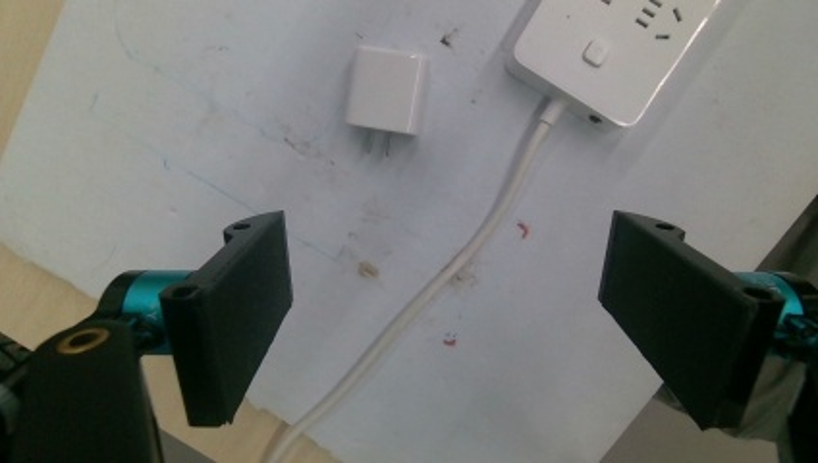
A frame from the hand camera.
Input: how wide is the charger, more than 10 cm?
A. No B. Yes
Output: A
Input: What is the depth value of the charger?
A. 54.0 cm B. 5.7 cm C. 25.4 cm D. 12.0 cm
Output: C
